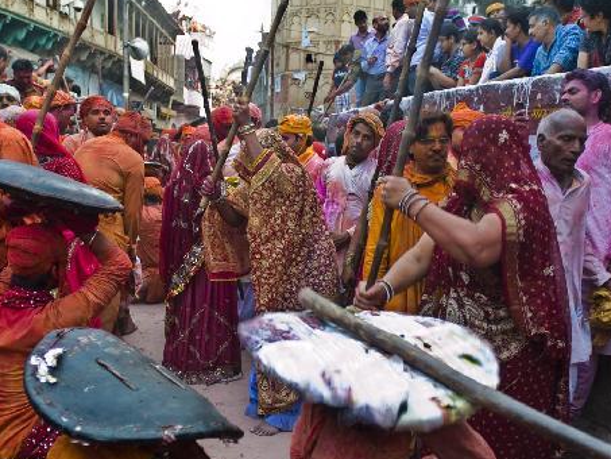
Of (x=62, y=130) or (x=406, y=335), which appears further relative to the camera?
(x=62, y=130)

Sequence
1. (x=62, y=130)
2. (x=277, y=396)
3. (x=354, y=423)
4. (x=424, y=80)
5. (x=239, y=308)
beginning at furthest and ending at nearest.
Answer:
(x=62, y=130) → (x=239, y=308) → (x=277, y=396) → (x=424, y=80) → (x=354, y=423)

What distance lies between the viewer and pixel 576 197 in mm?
3450

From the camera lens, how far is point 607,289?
3.88m

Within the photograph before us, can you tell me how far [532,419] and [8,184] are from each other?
7.08 ft

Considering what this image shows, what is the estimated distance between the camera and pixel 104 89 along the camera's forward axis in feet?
94.8

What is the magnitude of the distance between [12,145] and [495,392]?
338 centimetres

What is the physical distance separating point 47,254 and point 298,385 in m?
1.80

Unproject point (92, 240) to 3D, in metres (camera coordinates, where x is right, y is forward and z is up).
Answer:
(-0.98, 2.96, -0.05)

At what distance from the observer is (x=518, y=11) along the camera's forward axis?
834 cm

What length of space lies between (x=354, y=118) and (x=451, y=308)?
9.01 ft

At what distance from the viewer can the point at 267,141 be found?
523 centimetres

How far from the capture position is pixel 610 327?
383cm

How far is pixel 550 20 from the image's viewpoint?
7555mm

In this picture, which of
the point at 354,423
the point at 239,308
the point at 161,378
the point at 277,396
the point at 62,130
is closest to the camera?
the point at 354,423

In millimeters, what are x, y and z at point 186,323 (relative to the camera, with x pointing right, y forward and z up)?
(-1090, 5898, -862)

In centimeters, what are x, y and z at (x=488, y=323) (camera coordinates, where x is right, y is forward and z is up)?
(87, 308, -45)

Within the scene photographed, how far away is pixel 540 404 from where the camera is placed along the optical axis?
3.09 m

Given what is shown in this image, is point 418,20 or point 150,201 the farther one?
point 150,201

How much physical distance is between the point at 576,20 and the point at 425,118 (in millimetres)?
4378

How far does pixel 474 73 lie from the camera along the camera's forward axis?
9.67 meters

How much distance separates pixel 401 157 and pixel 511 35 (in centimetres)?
635

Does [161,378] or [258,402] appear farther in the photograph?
[258,402]
